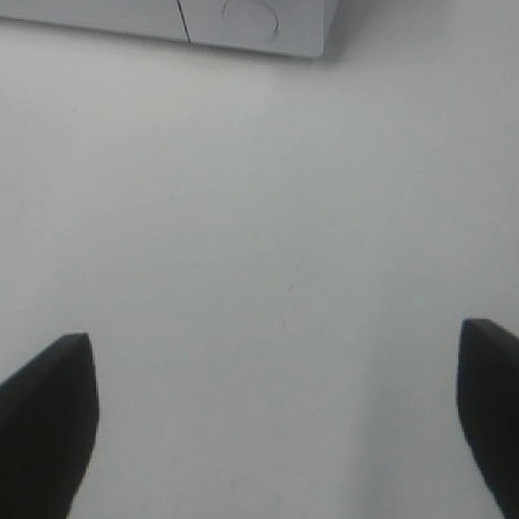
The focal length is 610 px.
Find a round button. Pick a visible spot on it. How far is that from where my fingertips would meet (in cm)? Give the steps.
Where the fingertips would meet: pixel (269, 367), depth ≈ 12.0 cm
Round button: pixel (252, 22), depth ≈ 38.2 cm
Ahead = object depth - fingertip depth = 38.2 - 12.0 = 26.2 cm
Right of the fingertips ≈ -1.0 cm
Down from the fingertips ≈ -14.9 cm
Straight-line distance = √(ahead² + right² + down²) = √(26.2² + (-1.0)² + (-14.9)²) = 30.2 cm
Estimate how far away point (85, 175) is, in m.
0.40
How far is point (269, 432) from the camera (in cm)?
32.1
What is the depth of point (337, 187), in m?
0.38
